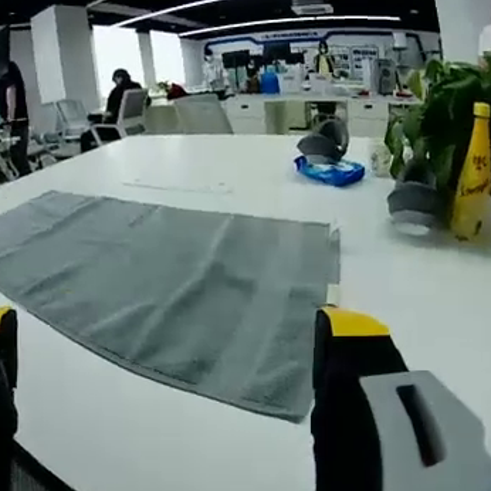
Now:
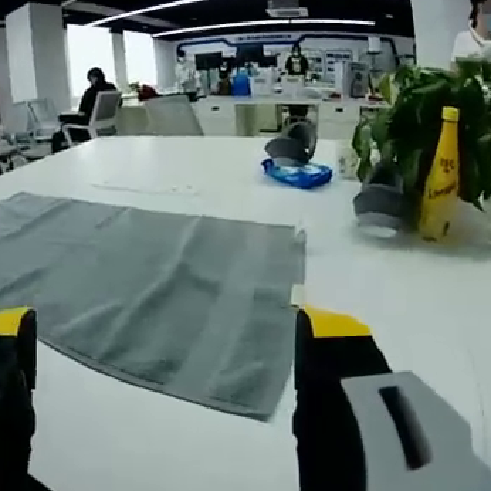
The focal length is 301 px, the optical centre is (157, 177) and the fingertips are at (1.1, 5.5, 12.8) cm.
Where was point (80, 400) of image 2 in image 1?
[111, 400]
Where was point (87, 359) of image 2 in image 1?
[119, 359]
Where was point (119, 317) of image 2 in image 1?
[153, 315]
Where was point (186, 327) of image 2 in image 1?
[220, 326]
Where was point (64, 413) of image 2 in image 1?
[94, 413]
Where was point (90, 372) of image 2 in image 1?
[122, 372]
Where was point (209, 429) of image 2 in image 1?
[239, 430]
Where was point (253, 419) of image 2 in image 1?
[285, 420]
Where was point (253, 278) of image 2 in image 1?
[288, 277]
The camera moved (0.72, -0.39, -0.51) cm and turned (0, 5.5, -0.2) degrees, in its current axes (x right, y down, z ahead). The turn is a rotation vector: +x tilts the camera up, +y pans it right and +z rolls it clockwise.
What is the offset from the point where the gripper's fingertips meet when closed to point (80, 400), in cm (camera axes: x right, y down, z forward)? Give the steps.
In image 1: (111, 400)
Lens distortion: too large to triangulate
Estimated depth ≈ 20.2 cm
Right of the camera ≈ -6.8 cm
Down from the camera ≈ 19.5 cm
Offset = (right, down, depth) − fingertips = (-6.8, 19.5, 20.2) − (1.1, 5.5, 12.8) = (-7.9, 14.0, 7.4) cm
Is that point where the fingertips would close? no
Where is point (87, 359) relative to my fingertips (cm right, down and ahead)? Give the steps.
In image 1: (119, 359)
Lens distortion: too large to triangulate
Estimated depth ≈ 24.8 cm
Right of the camera ≈ -6.9 cm
Down from the camera ≈ 17.8 cm
Offset = (right, down, depth) − fingertips = (-6.9, 17.8, 24.8) − (1.1, 5.5, 12.8) = (-8.0, 12.3, 12.0) cm
Is that point where the fingertips would close? no
